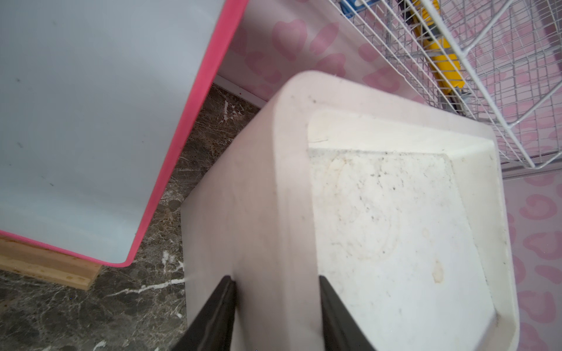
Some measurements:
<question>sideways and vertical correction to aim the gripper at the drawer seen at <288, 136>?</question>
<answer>Shift 0.5 cm right and 6.9 cm up.</answer>
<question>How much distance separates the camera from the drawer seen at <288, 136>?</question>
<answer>About 6.7 cm from the camera.</answer>
